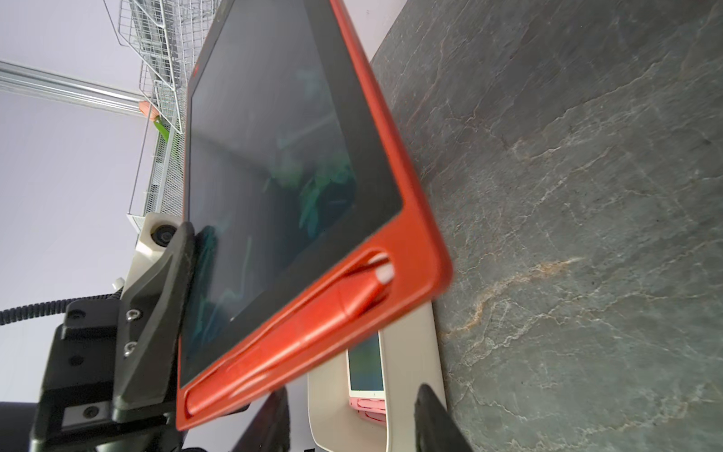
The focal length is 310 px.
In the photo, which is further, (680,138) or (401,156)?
(680,138)

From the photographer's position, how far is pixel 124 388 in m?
0.13

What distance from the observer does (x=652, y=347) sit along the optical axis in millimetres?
177

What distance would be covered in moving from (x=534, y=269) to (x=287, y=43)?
0.23 m

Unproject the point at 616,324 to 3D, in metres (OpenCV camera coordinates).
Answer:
(0.156, 0.056, 0.194)

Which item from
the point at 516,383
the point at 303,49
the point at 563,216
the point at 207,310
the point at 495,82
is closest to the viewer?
the point at 303,49

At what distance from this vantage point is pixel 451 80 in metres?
0.36

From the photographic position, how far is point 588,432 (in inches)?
7.90

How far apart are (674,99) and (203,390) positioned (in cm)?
27.5

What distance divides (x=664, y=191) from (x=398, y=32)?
1.366ft

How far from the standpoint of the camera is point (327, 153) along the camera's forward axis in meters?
0.08

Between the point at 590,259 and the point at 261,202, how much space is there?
0.22 m

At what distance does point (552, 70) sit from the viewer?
0.813 feet

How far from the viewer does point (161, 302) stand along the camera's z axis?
13.9cm

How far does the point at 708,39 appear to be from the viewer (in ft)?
0.56

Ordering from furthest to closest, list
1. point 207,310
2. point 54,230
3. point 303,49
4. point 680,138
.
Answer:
1. point 54,230
2. point 680,138
3. point 207,310
4. point 303,49

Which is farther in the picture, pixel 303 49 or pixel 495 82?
pixel 495 82

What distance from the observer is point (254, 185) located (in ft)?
0.37

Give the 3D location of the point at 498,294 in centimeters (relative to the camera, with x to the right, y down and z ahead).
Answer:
(11.9, 5.6, 27.1)

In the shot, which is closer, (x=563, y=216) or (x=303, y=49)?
(x=303, y=49)

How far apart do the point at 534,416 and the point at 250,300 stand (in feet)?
0.79

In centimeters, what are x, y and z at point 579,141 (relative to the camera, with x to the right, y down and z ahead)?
(15.5, -5.6, 22.4)

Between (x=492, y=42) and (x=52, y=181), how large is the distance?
2.650 feet
